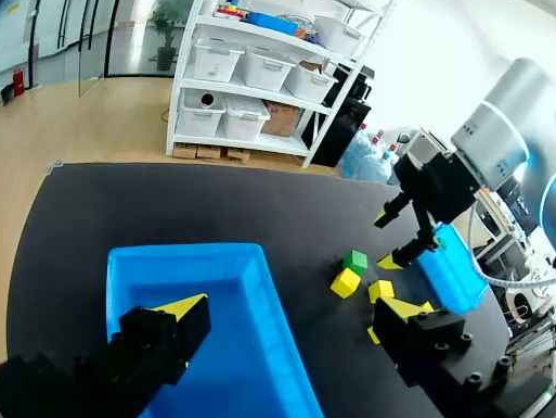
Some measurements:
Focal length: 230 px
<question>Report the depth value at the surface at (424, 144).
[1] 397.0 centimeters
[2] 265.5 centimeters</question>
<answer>[2] 265.5 centimeters</answer>
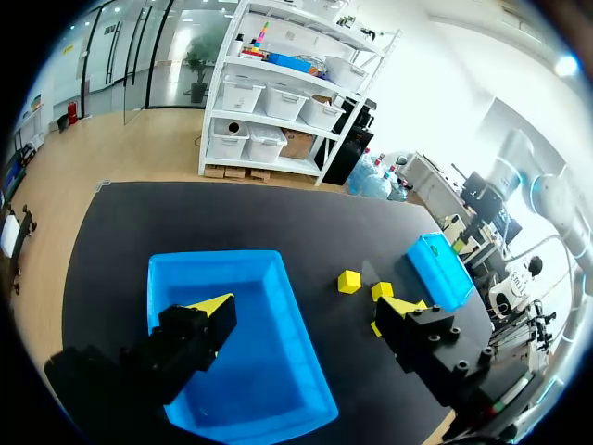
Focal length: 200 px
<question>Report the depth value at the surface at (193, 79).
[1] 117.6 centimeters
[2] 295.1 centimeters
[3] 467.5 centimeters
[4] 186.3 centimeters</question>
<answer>[4] 186.3 centimeters</answer>
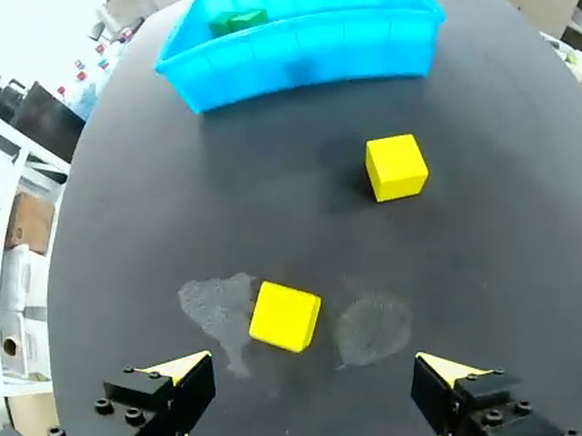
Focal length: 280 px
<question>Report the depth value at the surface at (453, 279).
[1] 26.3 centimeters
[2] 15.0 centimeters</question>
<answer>[2] 15.0 centimeters</answer>
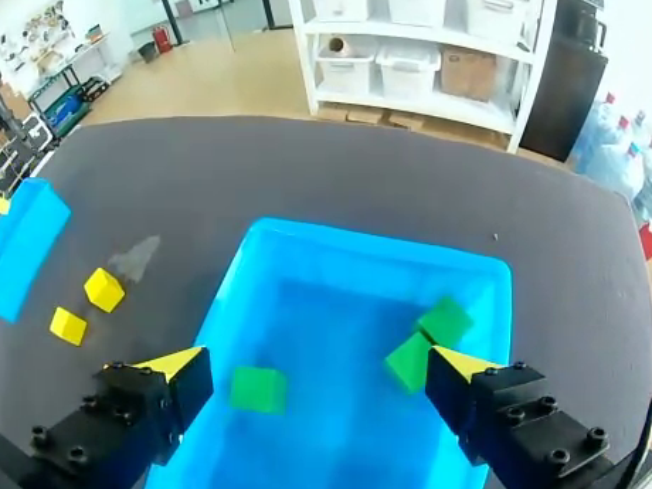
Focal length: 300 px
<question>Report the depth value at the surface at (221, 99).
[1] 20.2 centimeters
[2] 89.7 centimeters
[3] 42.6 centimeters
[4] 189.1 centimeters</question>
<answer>[4] 189.1 centimeters</answer>
